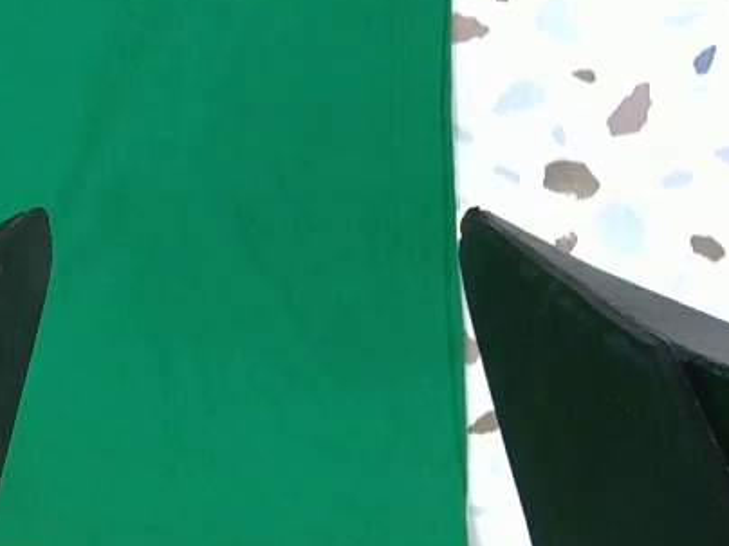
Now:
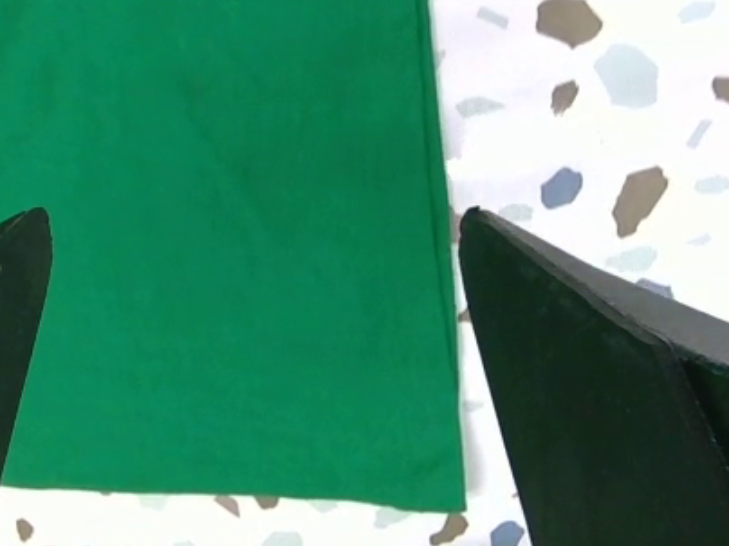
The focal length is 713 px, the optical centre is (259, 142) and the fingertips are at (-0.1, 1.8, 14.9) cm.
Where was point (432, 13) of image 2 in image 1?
[455, 167]
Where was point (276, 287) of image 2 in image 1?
[309, 394]
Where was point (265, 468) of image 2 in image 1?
out of view
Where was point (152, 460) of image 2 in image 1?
out of view
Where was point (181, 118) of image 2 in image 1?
[234, 240]
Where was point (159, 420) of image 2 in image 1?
[193, 510]
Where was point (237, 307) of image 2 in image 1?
[272, 410]
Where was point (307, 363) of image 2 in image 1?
[332, 464]
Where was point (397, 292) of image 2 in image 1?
[416, 405]
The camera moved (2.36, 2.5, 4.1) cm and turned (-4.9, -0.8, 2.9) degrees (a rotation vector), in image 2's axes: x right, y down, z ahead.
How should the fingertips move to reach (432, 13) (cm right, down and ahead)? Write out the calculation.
Same point in image 1: (455, 167)
Lens distortion: small
Corrected for the turn = (455, 167) rotated by (4.9, 0.8, -2.9) degrees = (465, 96)
Disparity in y = 96 - 13 = 83 px
Pixels from centre = 96 - 142 = -46 px
Depth = (focal length × move down - pixels from centre × move ahead) / disparity = (713 × 2.5 - (-46) × 4.1) / 83 = (1782.5 - (-188.6)) / 83 = 1971.1 / 83 = 23.7 cm
Right of the camera = (x - centre x) × depth / focal length = (432 - 259) × 23.7 / 713 = 5.8 cm
Down from the camera = (y - centre y) × depth / focal length = (13 - 142) × 23.7 / 713 = -4.3 cm
Offset = (right, down, depth) - fingertips = (5.8, -4.3, 23.7) - (-0.1, 1.8, 14.9) = (5.9, -6.1, 8.8) cm
Between the fingers? no
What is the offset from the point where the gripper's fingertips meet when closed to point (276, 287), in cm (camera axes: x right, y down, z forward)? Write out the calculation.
Same point in image 1: (309, 394)
Lens distortion: small
Corrected for the turn = (309, 394) rotated by (4.9, 0.8, -2.9) degrees = (328, 325)
Disparity in x = 328 - 276 = 52 px
Pixels from centre = 328 - 259 = 69 px
Depth = (focal length × move right - pixels from centre × move ahead) / disparity = (713 × 2.36 - 69 × 4.1) / 52 = (1682.68 - 282.9) / 52 = 1399.78 / 52 = 26.9 cm
Right of the camera = (x - centre x) × depth / focal length = (276 - 259) × 26.9 / 713 = 0.6 cm
Down from the camera = (y - centre y) × depth / focal length = (287 - 142) × 26.9 / 713 = 5.5 cm
Offset = (right, down, depth) - fingertips = (0.6, 5.5, 26.9) - (-0.1, 1.8, 14.9) = (0.7, 3.7, 12.0) cm
Between the fingers? no
